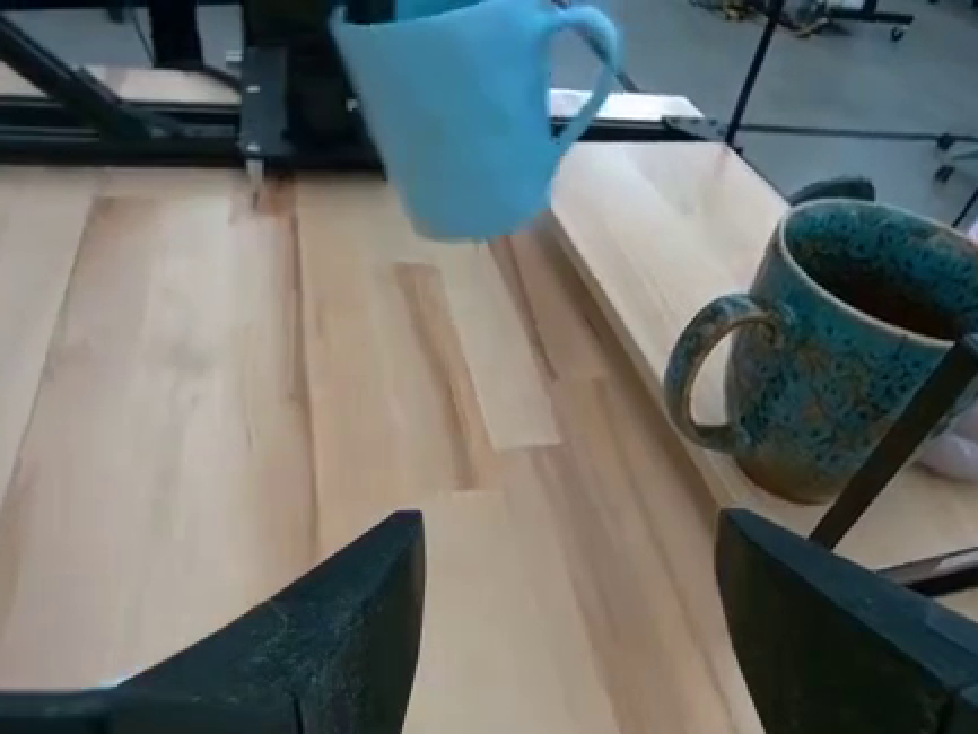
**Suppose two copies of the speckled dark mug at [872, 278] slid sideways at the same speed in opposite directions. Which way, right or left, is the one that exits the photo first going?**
right

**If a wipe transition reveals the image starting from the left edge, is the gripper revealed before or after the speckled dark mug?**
before

